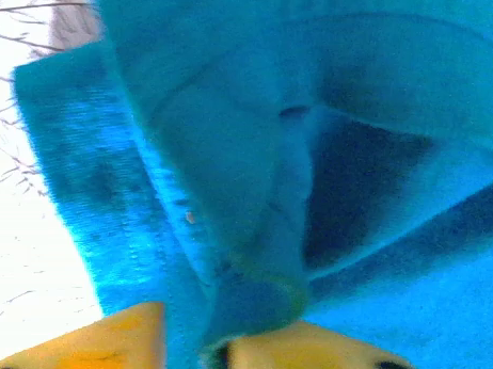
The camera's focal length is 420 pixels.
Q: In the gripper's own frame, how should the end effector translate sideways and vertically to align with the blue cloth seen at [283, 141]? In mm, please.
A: Right by 20 millimeters / up by 37 millimeters
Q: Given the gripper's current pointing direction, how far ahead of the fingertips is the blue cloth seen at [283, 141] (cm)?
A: 1.8 centimeters
